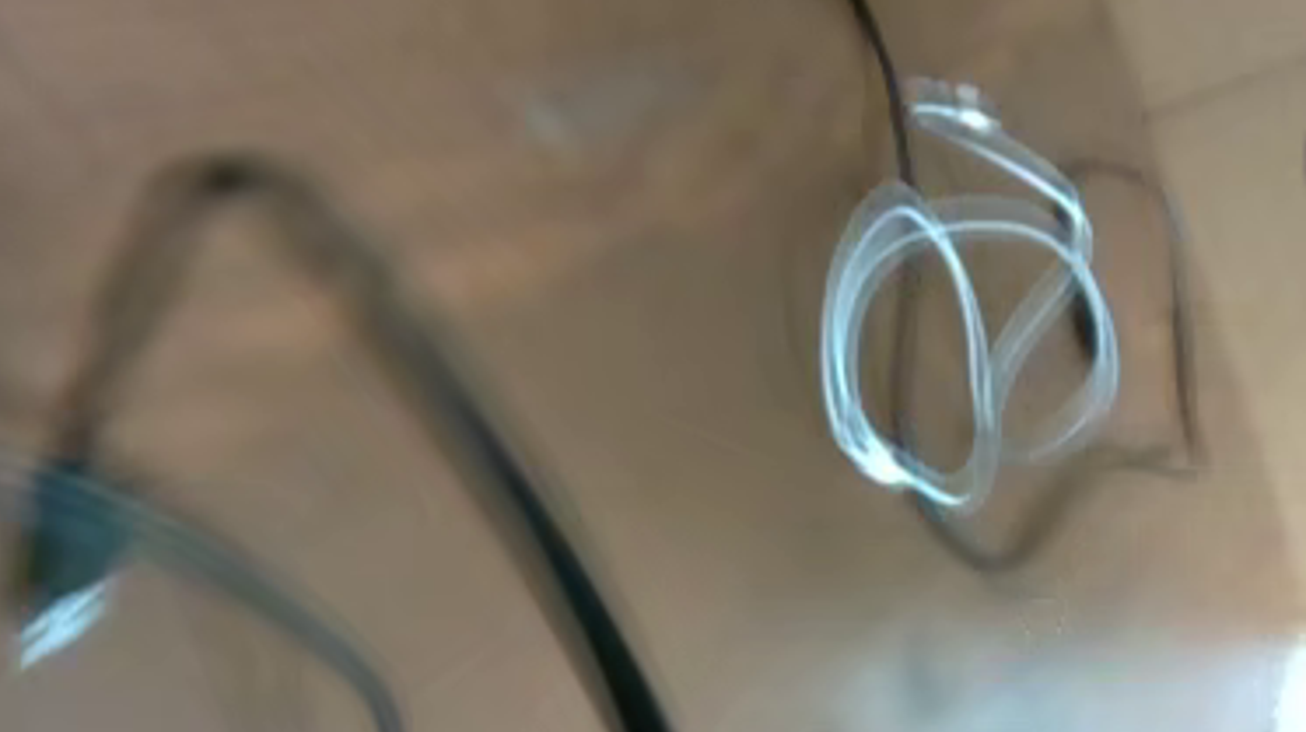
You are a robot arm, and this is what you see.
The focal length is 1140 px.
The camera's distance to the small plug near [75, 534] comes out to 9 inches.
